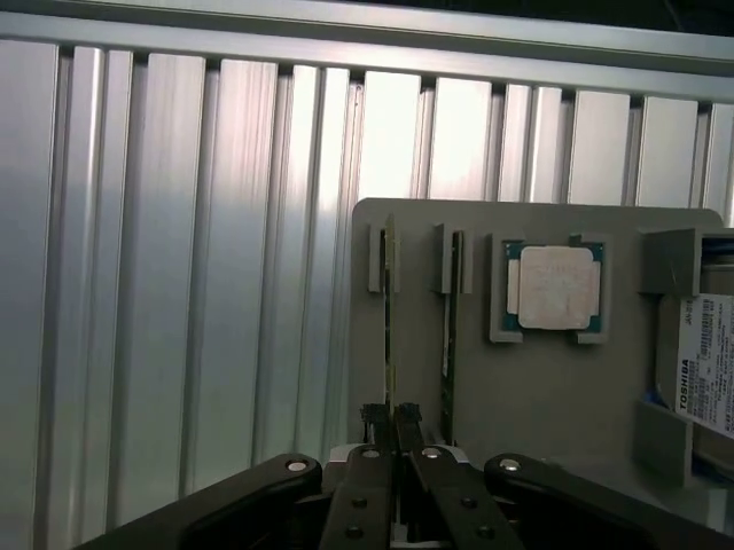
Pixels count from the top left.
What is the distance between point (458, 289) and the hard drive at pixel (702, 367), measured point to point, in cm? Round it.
My estimate is 12 centimetres.
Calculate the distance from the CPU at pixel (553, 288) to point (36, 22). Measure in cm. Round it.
roughly 31 centimetres
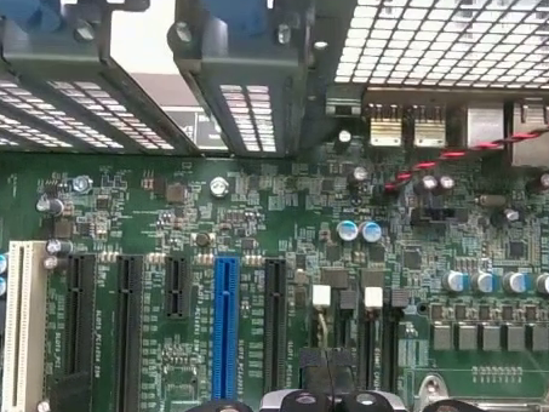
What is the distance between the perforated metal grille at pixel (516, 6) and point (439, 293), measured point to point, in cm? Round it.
My estimate is 13 centimetres.
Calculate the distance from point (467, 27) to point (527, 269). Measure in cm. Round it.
roughly 12 centimetres
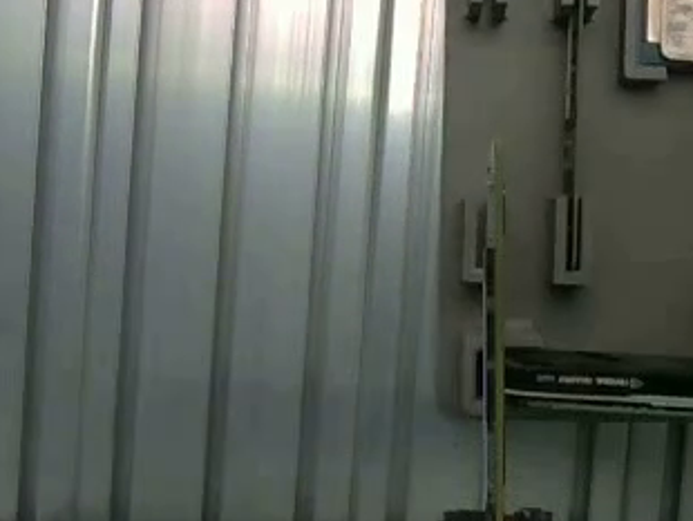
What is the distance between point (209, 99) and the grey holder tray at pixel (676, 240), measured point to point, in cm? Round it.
My estimate is 21 centimetres.
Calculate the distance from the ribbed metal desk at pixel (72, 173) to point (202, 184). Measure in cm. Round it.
roughly 6 centimetres
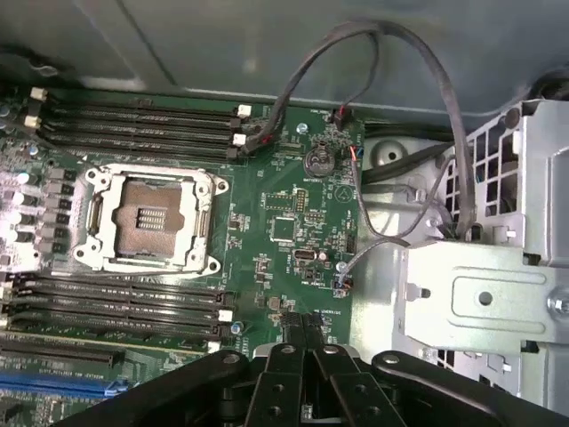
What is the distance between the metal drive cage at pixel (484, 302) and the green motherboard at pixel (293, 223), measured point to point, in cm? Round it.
My estimate is 13 centimetres.
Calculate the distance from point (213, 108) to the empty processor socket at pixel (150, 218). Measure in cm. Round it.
roughly 9 centimetres
